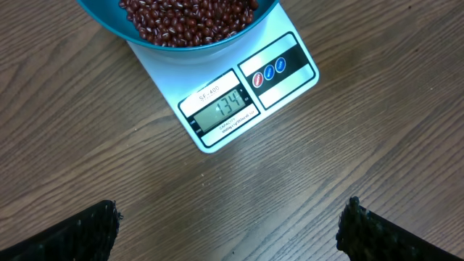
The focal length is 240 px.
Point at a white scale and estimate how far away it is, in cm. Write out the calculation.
Position in the image: (225, 89)
Opposite edges: (167, 100), (288, 19)
Span in the image = √((288 − 167)² + (100 − 19)²) = 146 px
Real span ≈ 15.2 cm
Distance = focal length × real span ÷ span in the image = 240 × 15.2 ÷ 146 = 25.0 cm
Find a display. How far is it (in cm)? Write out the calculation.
Position in the image: (225, 107)
Opposite edges: (198, 124), (241, 96)
Span in the image = √((241 − 198)² + (124 − 96)²) = 51 px
Real span ≈ 5.3 cm
Distance = focal length × real span ÷ span in the image = 240 × 5.3 ÷ 51 = 24.9 cm
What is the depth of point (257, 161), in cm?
26.6
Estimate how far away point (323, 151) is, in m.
0.271
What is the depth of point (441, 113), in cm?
28.1
